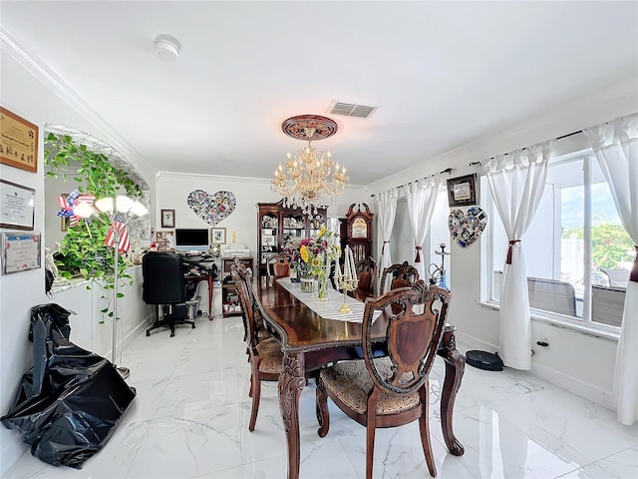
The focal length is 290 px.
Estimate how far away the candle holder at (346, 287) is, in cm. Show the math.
Edge pixels: (340, 271), (345, 314)
Real size ≈ 30.4 cm
Apparent size = √((345 − 340)² + (314 − 271)²) = 43 px
Distance from the camera = focal length × real size / apparent size = 290 × 30.4 / 43 = 205.0 cm
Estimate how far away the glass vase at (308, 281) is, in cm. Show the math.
Edge pixels: (308, 272), (308, 292)
Real size ≈ 19.0 cm
Apparent size = 292 − 272 = 20 px
Distance from the camera = focal length × real size / apparent size = 290 × 19.0 / 20 = 275.5 cm
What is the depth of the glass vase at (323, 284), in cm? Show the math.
Edge pixels: (322, 269), (322, 300)
Real size ≈ 25.8 cm
Apparent size = 300 − 269 = 31 px
Distance from the camera = focal length × real size / apparent size = 290 × 25.8 / 31 = 241.4 cm
